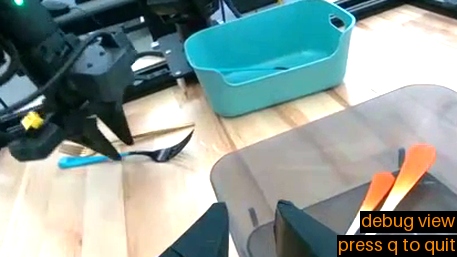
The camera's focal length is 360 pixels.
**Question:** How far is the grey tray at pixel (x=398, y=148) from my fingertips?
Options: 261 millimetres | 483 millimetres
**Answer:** 261 millimetres

